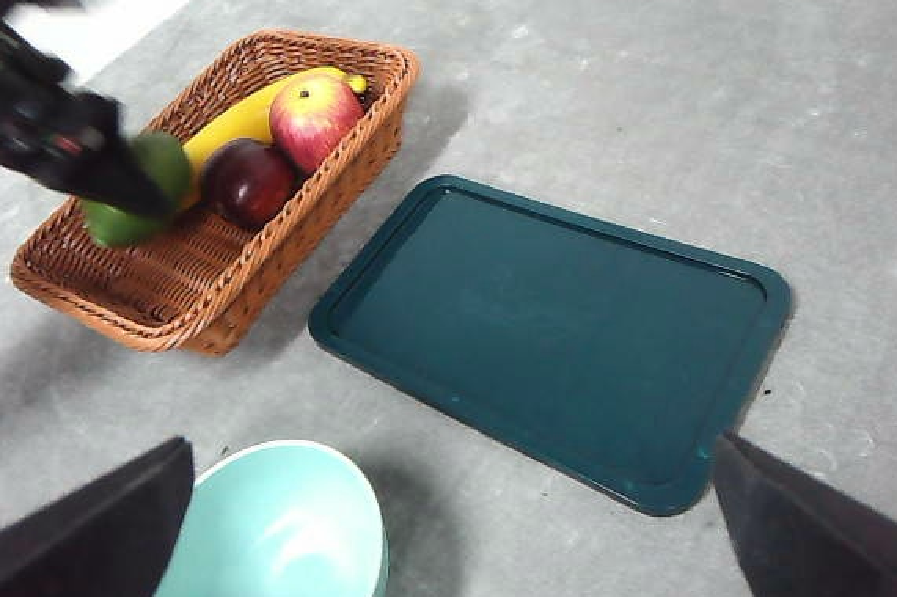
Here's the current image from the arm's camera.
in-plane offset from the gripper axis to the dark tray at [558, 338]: 6.2 centimeters right / 10.8 centimeters down
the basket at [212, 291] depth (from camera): 42.4 centimeters
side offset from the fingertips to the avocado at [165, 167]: 19.3 centimeters left
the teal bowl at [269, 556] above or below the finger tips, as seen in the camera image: below
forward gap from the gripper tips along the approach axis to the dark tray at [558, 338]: 27.5 centimeters
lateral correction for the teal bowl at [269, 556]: left
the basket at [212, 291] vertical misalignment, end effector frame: 8.4 centimeters down
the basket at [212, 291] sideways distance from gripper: 14.3 centimeters left
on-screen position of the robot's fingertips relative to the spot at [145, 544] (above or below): above
